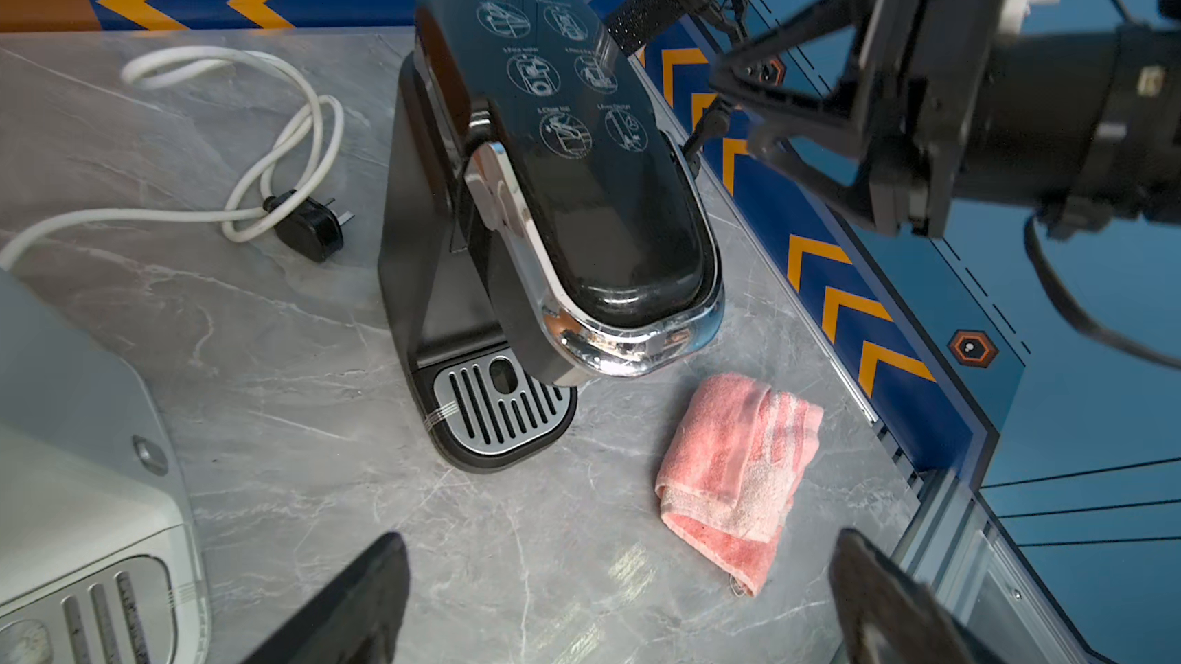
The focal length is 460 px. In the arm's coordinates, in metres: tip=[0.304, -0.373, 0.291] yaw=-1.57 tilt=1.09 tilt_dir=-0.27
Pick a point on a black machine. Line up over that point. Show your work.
Black machine: pixel (592, 176)
Where the gripper would land: (434, 588)
Gap right in the picture: about 0.002 m
Gap up in the picture: about 0.131 m
Picture right, in the arm's axes = (cos(yaw), sin(yaw)) = (cos(-1.57), sin(-1.57)) = (0.001, -1.000)
Picture up, in the arm's axes = (-sin(yaw), cos(yaw)) = (1.000, 0.001)
Move = gap right * picture right + gap up * picture up = 0.002 * (0.001, -1.000) + 0.131 * (1.000, 0.001) = (0.131, -0.002) m
New position = tip + move = (0.304, -0.373) + (0.131, -0.002) = (0.435, -0.375) m
Distance to move = sqrt(0.131^2 + (-0.002)^2) = 0.131 m
Lined up before moving (within 0.02 m)? 0.131 >= 0.02, so no
